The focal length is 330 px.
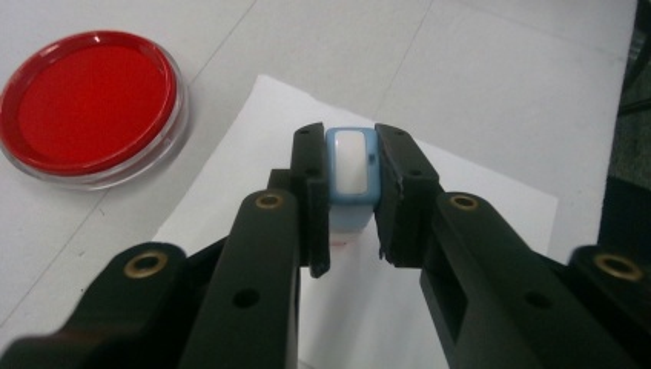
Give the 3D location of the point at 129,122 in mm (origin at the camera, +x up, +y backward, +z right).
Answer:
(27, -144, -85)

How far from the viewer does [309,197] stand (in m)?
0.09

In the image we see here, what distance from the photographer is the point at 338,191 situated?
10.0 centimetres

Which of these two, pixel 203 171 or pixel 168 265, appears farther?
pixel 203 171

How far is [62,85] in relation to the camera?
151mm

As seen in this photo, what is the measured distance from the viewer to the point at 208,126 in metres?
0.16

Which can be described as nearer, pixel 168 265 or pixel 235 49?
pixel 168 265

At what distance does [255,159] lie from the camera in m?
0.15

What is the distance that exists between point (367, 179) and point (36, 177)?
13.6 centimetres

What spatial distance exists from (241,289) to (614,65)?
0.22 metres

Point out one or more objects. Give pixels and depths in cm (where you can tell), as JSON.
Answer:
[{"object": "blue stamp", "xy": [350, 172], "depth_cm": 10.2}, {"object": "paper sheet", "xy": [478, 191]}]

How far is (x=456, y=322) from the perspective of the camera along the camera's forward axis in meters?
0.07

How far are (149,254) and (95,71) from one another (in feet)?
0.44

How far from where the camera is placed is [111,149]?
13.9cm

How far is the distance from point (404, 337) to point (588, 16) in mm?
206

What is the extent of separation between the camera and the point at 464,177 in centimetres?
15.0

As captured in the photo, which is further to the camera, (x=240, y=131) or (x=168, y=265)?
(x=240, y=131)

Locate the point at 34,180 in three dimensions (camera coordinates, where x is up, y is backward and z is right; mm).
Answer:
(1, -146, -128)
